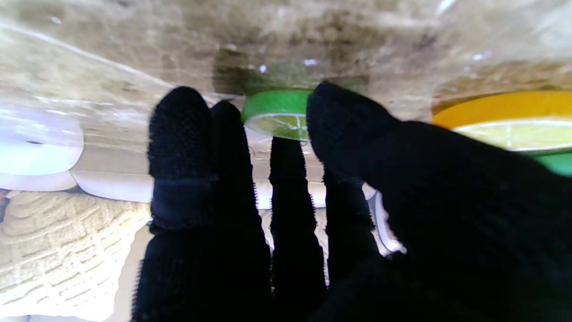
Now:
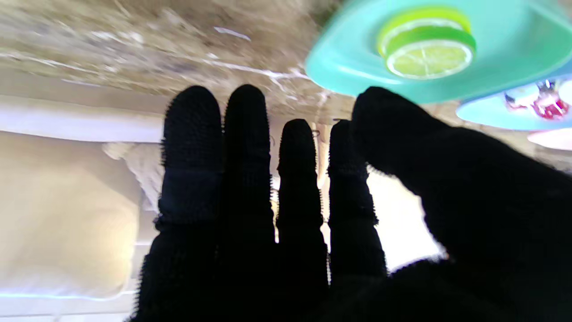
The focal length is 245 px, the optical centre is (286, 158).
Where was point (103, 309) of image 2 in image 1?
out of view
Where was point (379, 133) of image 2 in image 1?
on the gripper
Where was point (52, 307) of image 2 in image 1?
out of view
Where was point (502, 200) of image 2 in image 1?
on the gripper
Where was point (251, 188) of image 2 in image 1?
on the gripper
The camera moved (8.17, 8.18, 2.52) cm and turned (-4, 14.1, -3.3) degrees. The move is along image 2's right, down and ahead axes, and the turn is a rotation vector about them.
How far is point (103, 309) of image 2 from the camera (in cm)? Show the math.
Same point in image 1: out of view, so can't triangulate
Estimated depth ≈ 28.8 cm
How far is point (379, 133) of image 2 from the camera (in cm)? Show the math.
Same point in image 1: it moves with the camera, so can't triangulate
Estimated depth ≈ 6.8 cm
